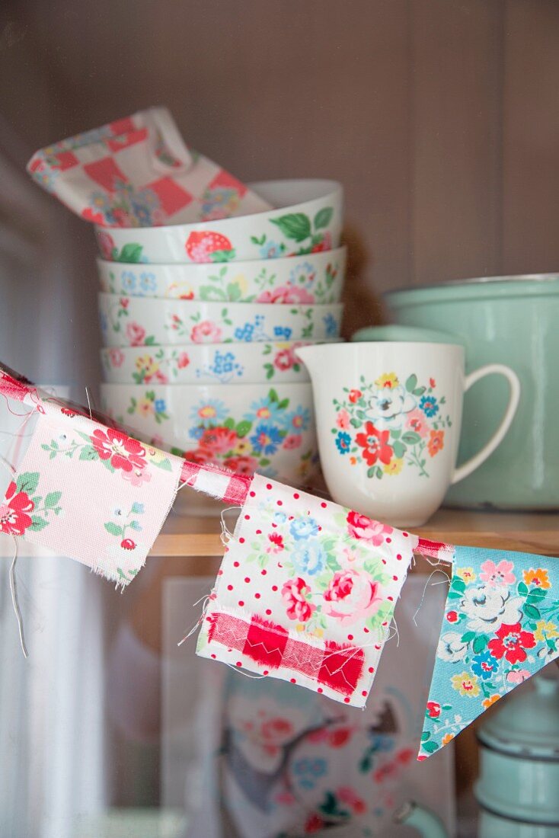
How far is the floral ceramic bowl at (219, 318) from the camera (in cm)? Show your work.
Edge pixels: (101, 320), (340, 320)
Physical span ~ 15.4 cm
Span in the image = 340 - 101 = 239 px
Focal length ~ 820 px
Depth = focal length * physical span / span in the image = 820 * 15.4 / 239 = 52.8 cm
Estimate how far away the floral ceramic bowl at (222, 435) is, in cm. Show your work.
Edge pixels: (107, 415), (314, 415)
Physical span ~ 13.4 cm
Span in the image = 314 - 107 = 207 px
Depth = focal length * physical span / span in the image = 820 * 13.4 / 207 = 53.1 cm
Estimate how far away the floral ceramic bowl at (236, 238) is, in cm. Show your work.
Edge pixels: (98, 243), (342, 211)
Physical span ~ 15.9 cm
Span in the image = sqrt((342 - 98)**2 + (243 - 211)**2) = 246 px
Depth = focal length * physical span / span in the image = 820 * 15.9 / 246 = 53.0 cm
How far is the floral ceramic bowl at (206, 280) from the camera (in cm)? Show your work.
Edge pixels: (101, 288), (344, 275)
Physical span ~ 15.7 cm
Span in the image = sqrt((344 - 101)**2 + (288 - 275)**2) = 243 px
Depth = focal length * physical span / span in the image = 820 * 15.7 / 243 = 53.0 cm
